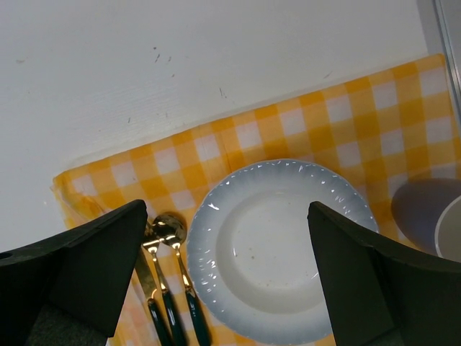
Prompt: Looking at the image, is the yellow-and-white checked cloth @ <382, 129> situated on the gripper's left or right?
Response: right

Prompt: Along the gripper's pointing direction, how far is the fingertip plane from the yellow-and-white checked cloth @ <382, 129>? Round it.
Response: 15 cm

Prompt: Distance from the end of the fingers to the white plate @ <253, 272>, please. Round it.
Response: 22 cm

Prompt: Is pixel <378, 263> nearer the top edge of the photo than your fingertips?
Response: no

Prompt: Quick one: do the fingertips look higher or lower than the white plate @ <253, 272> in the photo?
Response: higher

